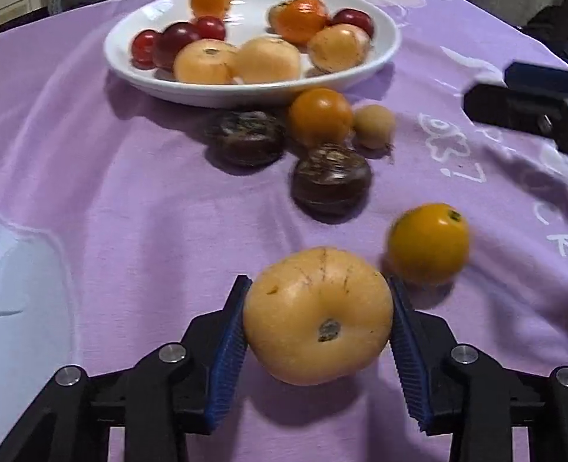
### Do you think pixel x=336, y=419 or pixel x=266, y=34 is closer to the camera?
Pixel x=336, y=419

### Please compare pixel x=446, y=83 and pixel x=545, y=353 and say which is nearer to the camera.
Pixel x=545, y=353

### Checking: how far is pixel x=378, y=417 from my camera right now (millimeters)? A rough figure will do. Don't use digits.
One hundred twenty-five millimetres

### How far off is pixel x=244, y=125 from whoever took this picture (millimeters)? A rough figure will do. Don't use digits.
Two hundred one millimetres

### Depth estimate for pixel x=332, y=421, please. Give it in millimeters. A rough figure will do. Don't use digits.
One hundred twenty-five millimetres

